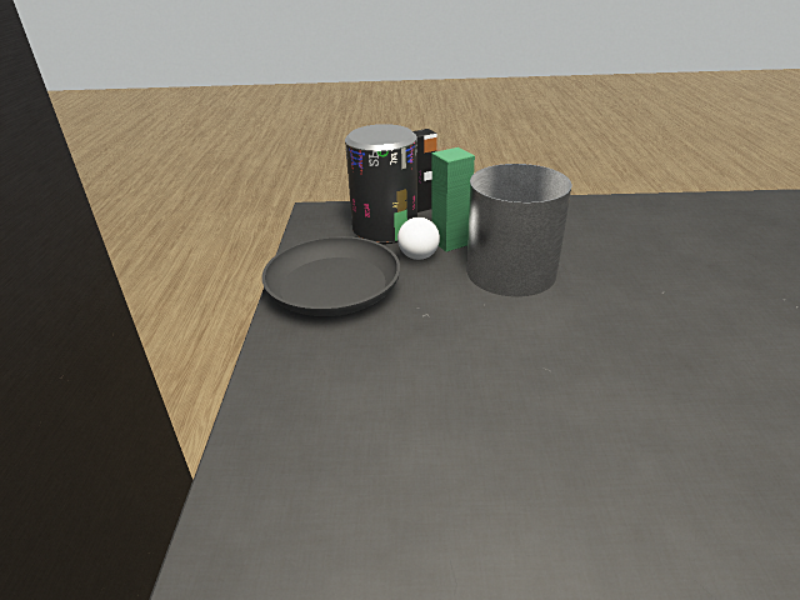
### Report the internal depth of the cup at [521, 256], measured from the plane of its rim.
9.0 cm

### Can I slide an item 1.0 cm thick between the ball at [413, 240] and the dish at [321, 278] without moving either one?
yes

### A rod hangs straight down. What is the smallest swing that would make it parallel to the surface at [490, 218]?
0°

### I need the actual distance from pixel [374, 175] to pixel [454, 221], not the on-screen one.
9.4 cm

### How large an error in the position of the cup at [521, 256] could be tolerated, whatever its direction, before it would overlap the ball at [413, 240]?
3.1 cm

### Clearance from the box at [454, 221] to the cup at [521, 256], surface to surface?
2.2 cm

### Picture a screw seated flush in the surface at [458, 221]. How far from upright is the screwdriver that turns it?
90°

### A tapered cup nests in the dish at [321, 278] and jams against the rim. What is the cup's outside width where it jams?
12.3 cm

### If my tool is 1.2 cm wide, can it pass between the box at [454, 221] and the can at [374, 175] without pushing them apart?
yes

